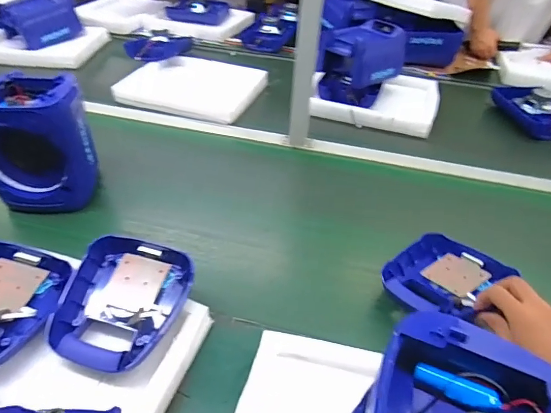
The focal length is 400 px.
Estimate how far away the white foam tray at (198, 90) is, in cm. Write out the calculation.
Endpoints: (125, 76), (254, 100)
Physical size ≈ 39.5 cm
Size in the image = √((254 - 125)² + (100 - 76)²) = 131 px
Depth = focal length × physical size / size in the image = 400 × 39.5 / 131 = 120.6 cm
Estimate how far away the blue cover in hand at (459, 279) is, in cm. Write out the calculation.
Endpoints: (381, 282), (519, 273)
Physical size ≈ 21.9 cm
Size in the image = √((519 - 381)² + (282 - 273)²) = 138 px
Depth = focal length × physical size / size in the image = 400 × 21.9 / 138 = 63.5 cm
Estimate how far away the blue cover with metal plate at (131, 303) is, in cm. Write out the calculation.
Endpoints: (153, 243), (88, 367)
Physical size ≈ 19.6 cm
Size in the image = √((153 - 88)² + (367 - 243)²) = 140 px
Depth = focal length × physical size / size in the image = 400 × 19.6 / 140 = 56.0 cm
